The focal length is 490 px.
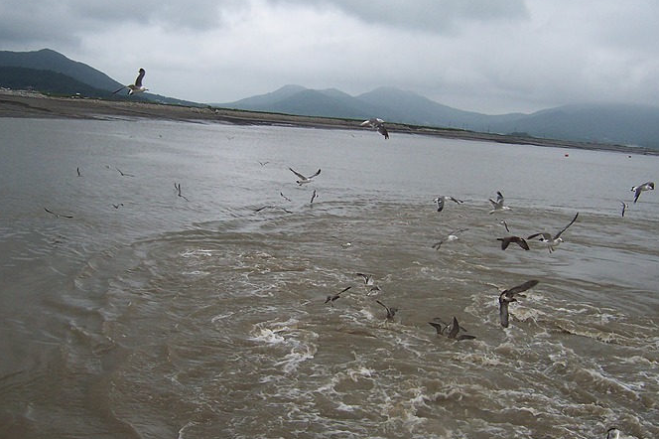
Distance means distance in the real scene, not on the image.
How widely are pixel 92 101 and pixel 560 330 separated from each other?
78895 millimetres

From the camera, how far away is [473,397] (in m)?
6.73

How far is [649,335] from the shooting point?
934 cm

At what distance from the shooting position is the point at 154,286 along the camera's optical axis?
966cm

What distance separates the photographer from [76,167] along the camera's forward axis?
22043mm

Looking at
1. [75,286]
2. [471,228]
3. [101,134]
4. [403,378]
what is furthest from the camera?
[101,134]

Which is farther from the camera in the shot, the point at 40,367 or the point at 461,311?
the point at 461,311

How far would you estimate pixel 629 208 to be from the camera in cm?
2577

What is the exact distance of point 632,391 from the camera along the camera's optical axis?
7.17 metres

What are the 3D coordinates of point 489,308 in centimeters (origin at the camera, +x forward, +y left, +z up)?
(1004, -328, -181)

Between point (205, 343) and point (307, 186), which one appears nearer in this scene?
point (205, 343)

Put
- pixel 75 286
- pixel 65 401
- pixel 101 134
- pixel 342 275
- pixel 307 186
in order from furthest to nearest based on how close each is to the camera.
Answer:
pixel 101 134 > pixel 307 186 > pixel 342 275 > pixel 75 286 > pixel 65 401

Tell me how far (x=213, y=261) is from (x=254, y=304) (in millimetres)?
2658

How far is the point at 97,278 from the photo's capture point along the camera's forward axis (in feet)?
31.9

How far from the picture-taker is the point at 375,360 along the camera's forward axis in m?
7.59

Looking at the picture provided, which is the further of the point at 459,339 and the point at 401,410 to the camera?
the point at 459,339

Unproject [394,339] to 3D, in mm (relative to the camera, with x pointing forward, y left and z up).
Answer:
(8327, -1102, -2022)

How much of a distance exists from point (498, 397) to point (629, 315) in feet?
17.2

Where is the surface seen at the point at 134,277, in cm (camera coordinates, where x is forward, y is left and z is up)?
(1002, 398, -118)

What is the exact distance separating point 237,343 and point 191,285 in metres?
2.60

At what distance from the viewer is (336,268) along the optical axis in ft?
38.6

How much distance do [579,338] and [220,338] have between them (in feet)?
20.9

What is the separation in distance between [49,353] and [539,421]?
262 inches
